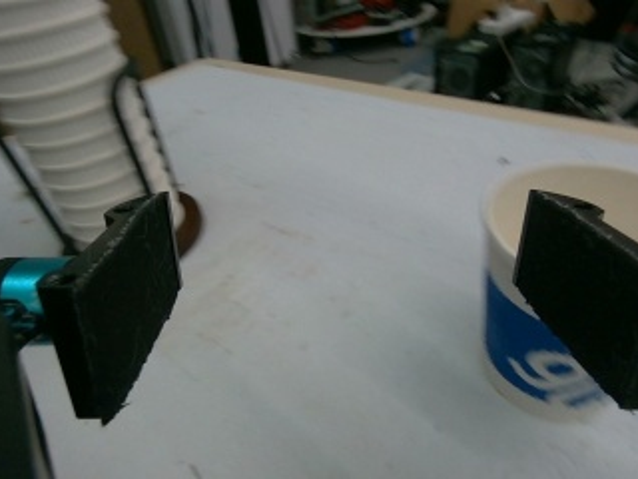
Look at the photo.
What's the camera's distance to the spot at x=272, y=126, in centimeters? 47.3 cm
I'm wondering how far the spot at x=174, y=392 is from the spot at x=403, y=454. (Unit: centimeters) 11.9 cm
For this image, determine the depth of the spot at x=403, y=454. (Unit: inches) 7.4 in
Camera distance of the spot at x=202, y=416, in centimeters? 21.2 cm
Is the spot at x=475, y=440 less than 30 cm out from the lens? yes
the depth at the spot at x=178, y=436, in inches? 8.1 in
